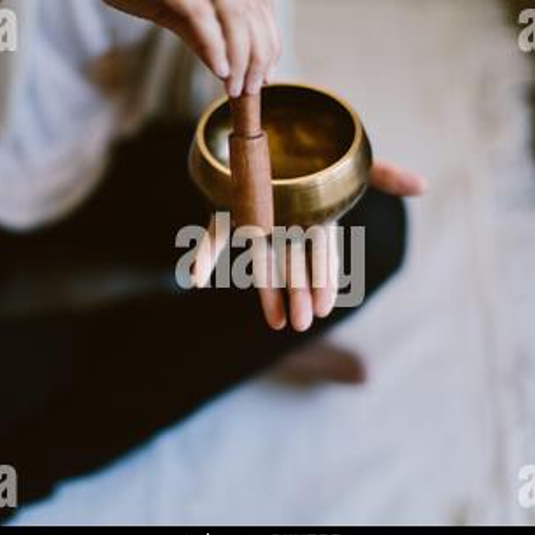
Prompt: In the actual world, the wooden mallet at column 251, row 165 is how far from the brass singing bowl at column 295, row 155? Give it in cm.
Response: Roughly 12.0 cm.

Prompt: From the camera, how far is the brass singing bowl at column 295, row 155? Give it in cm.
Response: That's 103.8 cm.

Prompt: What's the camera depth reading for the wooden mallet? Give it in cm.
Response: That's 92.3 cm.

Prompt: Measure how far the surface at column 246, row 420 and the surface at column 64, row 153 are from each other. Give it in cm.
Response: Roughly 30.9 cm in a straight line.

